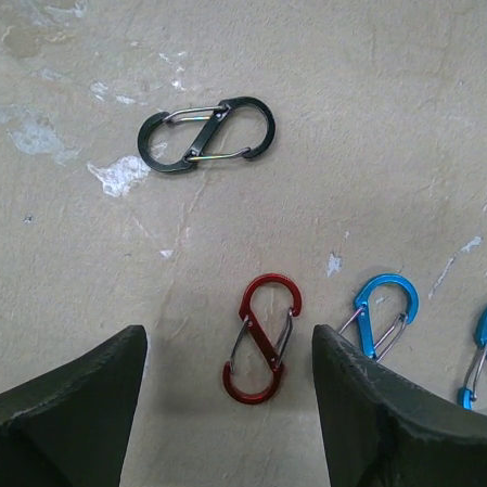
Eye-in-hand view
**So, is the red clip within 4 centimeters of the straight line the gripper's pointing along? Reply YES or NO.**
YES.

**What displacement of the red clip at (271, 353), in camera-frame left/right, up/down and forward/back, would make it coincide with the black clip at (226, 107)?**
Left by 1.7 centimeters / up by 9.1 centimeters / back by 0.9 centimeters.

